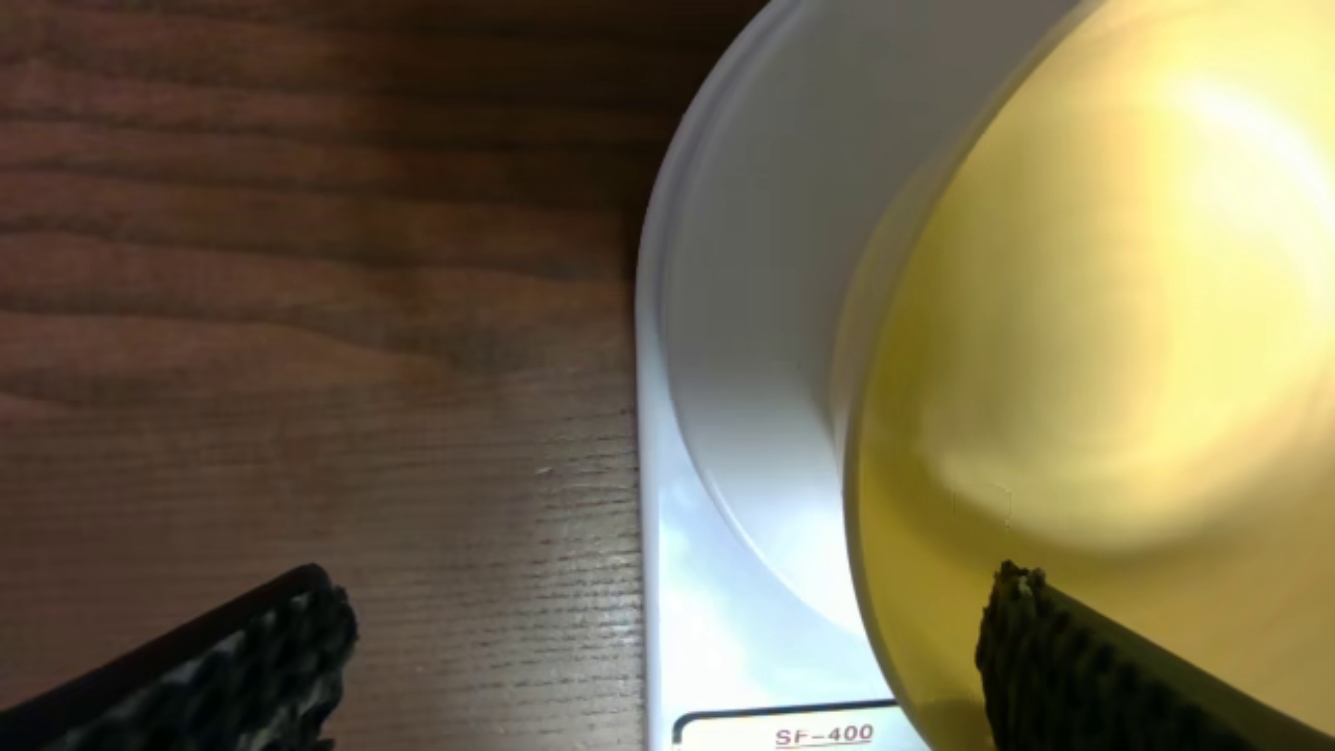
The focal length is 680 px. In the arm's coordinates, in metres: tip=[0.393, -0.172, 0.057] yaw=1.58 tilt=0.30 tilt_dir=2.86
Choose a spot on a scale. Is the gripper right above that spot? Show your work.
Scale: pixel (733, 459)
Going straight down, the gripper lands at: (649, 510)
Offset right in the picture: about 0.014 m
Offset up in the picture: about 0.014 m
Picture right, in the arm's axes = (cos(yaw), sin(yaw)) = (cos(1.58), sin(1.58)) = (-0.009, 1.000)
Picture up, in the arm's axes = (-sin(yaw), cos(yaw)) = (-1.000, -0.009)
Move = offset right * picture right + offset up * picture up = 0.014 * (-0.009, 1.000) + 0.014 * (-1.000, -0.009) = (-0.014, 0.014) m
New position = tip + move = (0.393, -0.172) + (-0.014, 0.014) = (0.379, -0.158) m
Length of the move = sqrt((-0.014)^2 + 0.014^2) = 0.01980 m
Lined up (within 0.02 m)? 0.01980 < 0.02, so yes
